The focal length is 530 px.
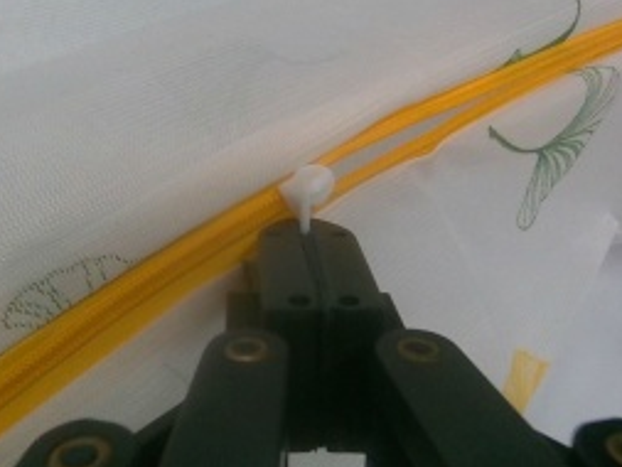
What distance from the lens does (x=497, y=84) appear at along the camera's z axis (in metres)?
0.173

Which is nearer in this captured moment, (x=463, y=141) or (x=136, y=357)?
(x=136, y=357)

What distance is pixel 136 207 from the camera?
0.103 m

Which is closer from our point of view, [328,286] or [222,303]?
[328,286]

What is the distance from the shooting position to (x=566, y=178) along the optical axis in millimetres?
191

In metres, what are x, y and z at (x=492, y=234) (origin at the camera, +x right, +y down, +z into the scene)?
(0.057, 0.000, 0.177)

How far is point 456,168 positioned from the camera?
0.553 feet

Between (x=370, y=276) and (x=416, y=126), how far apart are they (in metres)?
0.078

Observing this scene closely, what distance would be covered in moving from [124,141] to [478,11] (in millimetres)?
125

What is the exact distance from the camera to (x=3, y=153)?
3.63 inches

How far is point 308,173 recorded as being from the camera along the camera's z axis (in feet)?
0.404

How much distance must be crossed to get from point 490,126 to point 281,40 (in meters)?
0.071

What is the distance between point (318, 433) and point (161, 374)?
0.041 meters

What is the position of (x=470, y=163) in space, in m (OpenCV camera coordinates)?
(0.049, -0.022, 0.171)

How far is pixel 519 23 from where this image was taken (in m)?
0.180

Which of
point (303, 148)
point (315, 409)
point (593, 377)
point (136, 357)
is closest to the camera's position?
point (315, 409)

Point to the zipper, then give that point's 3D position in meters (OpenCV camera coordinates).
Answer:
(99, 293), at (-0.040, 0.011, 0.096)

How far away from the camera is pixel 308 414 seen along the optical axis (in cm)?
8.0
